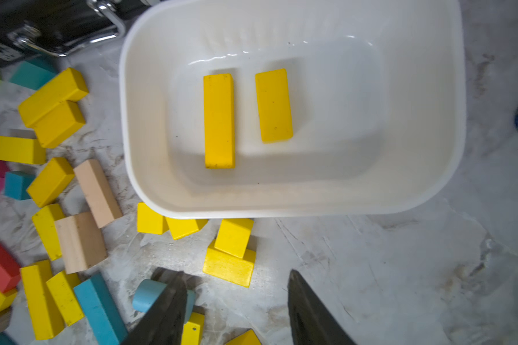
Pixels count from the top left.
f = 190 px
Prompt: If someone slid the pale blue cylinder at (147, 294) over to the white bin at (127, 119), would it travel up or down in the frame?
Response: up

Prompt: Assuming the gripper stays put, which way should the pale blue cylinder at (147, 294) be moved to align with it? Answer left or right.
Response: right

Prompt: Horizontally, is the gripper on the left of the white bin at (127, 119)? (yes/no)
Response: No.

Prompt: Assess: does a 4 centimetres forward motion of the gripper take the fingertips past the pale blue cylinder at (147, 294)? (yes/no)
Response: No.

